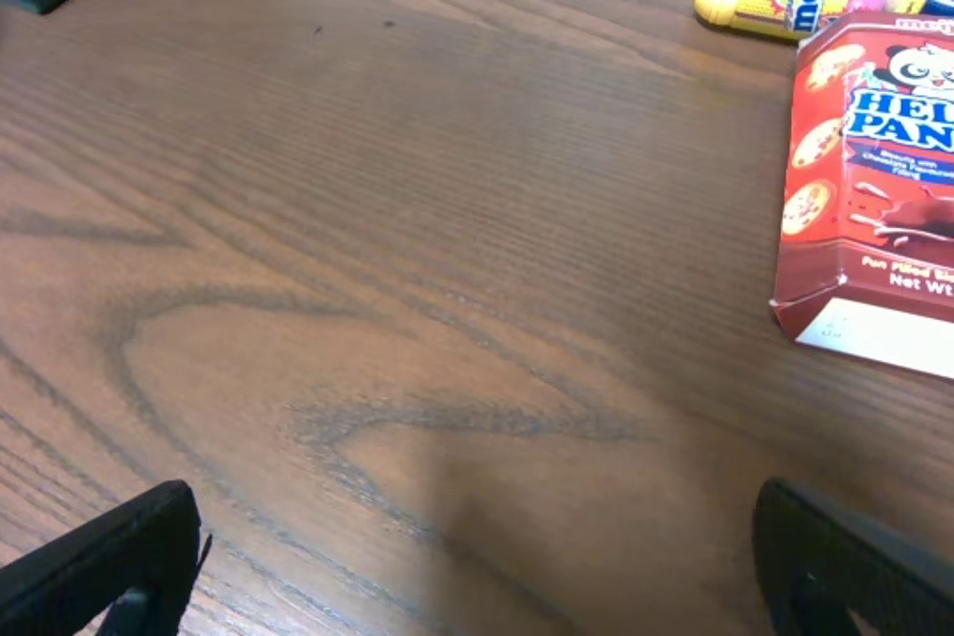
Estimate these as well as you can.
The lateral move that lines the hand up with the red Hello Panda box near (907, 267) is 13.1 centimeters to the right.
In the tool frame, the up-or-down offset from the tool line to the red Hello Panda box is 1.3 centimeters up.
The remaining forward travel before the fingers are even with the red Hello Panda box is 9.0 centimeters.
